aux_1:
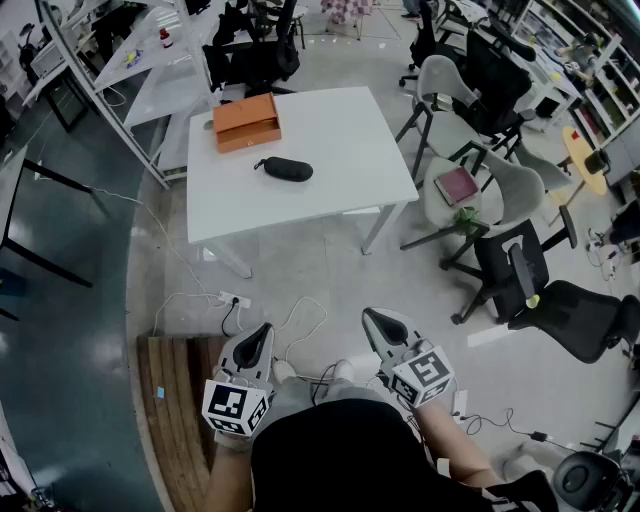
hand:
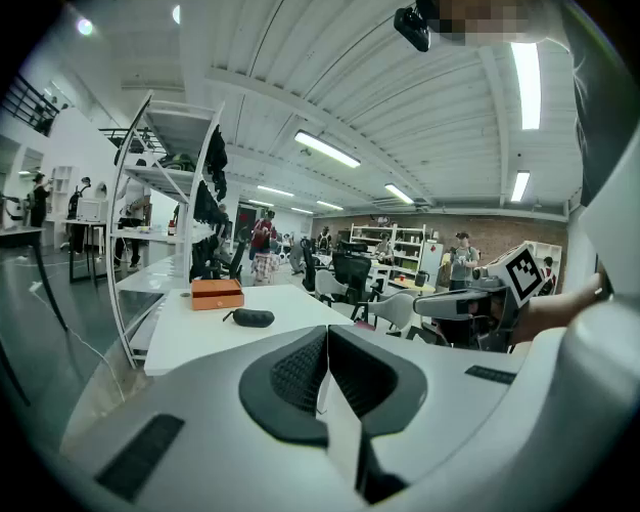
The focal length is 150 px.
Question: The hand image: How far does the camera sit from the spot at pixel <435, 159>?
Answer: roughly 2.13 meters

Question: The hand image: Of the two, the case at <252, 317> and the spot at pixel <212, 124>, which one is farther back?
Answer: the spot at pixel <212, 124>

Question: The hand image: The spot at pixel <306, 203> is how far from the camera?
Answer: roughly 5.29 meters

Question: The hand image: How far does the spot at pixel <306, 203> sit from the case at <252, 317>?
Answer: roughly 5.19 meters

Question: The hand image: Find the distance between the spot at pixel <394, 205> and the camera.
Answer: roughly 4.60 meters

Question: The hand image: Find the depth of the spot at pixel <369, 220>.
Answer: roughly 5.20 meters

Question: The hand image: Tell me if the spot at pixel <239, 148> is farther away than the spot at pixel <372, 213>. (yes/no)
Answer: no

